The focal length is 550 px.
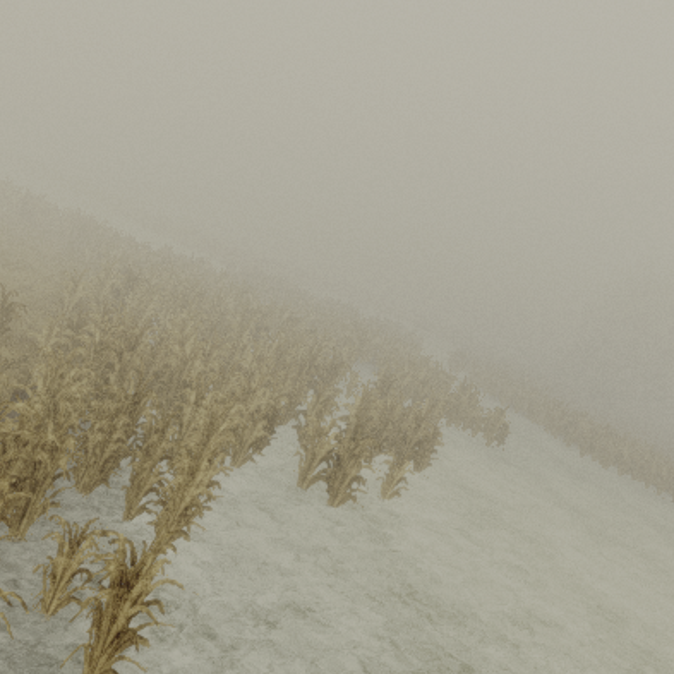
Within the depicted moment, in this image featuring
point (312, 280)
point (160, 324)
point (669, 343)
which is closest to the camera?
point (160, 324)

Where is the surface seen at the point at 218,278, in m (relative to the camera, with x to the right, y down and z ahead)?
(-6.19, -3.07, 29.58)

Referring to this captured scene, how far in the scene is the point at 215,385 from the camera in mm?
12624

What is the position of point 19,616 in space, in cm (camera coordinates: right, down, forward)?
(-343, 305, 618)

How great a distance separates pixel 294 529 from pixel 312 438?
1.99m

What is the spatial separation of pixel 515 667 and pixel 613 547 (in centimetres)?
932

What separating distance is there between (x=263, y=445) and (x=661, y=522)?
17.9m

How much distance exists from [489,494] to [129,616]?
1336 centimetres

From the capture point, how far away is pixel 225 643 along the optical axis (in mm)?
6948

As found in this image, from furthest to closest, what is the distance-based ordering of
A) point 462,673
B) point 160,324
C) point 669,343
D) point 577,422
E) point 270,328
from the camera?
point 669,343
point 577,422
point 270,328
point 160,324
point 462,673

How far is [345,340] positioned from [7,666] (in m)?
22.3

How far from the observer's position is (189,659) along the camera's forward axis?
651 centimetres

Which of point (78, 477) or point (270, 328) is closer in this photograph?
point (78, 477)

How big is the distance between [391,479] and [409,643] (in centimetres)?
446

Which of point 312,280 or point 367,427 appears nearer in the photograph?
point 367,427

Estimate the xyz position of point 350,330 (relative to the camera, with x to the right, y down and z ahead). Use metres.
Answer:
(0.79, -0.33, 28.17)

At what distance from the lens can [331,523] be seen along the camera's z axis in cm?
1107

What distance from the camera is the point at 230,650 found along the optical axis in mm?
6873

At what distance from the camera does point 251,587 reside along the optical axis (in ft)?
26.9

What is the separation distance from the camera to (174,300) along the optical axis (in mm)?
17538

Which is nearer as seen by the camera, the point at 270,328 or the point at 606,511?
the point at 606,511
